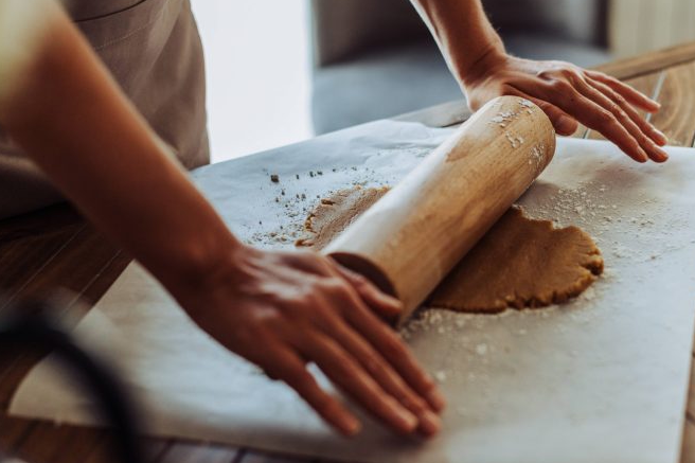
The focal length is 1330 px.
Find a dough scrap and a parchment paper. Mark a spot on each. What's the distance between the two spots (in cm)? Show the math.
Dough scrap: at (492, 261), depth ≈ 104.8 cm
Parchment paper: at (482, 364), depth ≈ 94.5 cm
Difference in the image plane ≈ 7.2 cm
Depth difference = 104.8 - 94.5 = 10.3 cm
Total distance = √(difference in the image plane² + depth difference²) = √(7.2² + 10.3²) = 12.6 cm
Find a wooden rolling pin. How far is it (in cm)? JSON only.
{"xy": [447, 201], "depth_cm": 102.3}
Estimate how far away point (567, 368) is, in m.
0.936
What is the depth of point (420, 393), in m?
0.901
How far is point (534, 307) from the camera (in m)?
0.999
